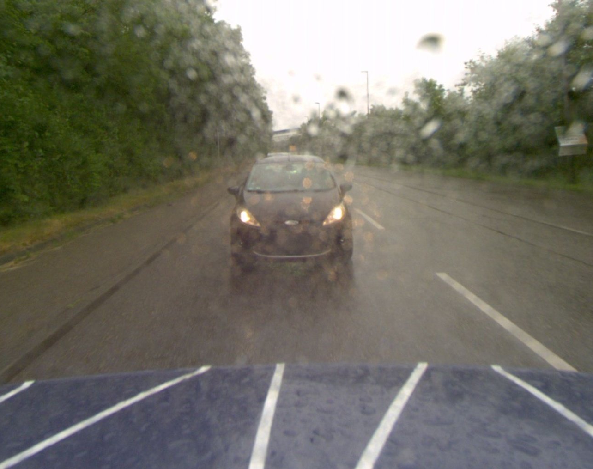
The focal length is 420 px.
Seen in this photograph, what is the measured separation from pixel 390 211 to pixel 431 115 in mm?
22328

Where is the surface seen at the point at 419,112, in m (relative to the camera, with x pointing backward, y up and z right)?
(-31.01, 9.25, 9.24)

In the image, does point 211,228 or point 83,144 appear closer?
point 211,228

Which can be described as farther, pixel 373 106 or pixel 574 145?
pixel 373 106

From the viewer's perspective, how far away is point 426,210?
11.4m

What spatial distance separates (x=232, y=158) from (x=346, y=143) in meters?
22.4

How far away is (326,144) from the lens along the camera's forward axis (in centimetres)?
7391

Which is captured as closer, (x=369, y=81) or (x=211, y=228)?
(x=211, y=228)

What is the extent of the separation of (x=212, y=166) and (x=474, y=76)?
58.4 feet

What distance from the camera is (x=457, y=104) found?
27.5 metres

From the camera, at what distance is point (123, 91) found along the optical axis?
1564 centimetres

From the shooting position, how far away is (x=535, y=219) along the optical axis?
9489 mm

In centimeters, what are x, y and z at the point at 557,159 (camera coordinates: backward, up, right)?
(-1724, 311, 1059)

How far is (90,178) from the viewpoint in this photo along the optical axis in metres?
10.6

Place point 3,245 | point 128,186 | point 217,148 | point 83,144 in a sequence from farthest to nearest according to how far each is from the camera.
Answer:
point 217,148
point 128,186
point 83,144
point 3,245

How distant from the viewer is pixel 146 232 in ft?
29.2

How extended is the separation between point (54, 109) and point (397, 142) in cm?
3392

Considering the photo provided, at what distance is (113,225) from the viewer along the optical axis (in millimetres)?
10131

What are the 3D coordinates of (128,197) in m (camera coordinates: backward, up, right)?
(-13.86, 1.25, -5.65)

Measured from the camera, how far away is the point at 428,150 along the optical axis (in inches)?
1137

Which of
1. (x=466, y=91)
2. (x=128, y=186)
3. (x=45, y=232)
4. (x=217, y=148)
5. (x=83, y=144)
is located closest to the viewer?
(x=45, y=232)

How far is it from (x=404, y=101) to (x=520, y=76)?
12.4 meters

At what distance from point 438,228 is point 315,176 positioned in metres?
2.70
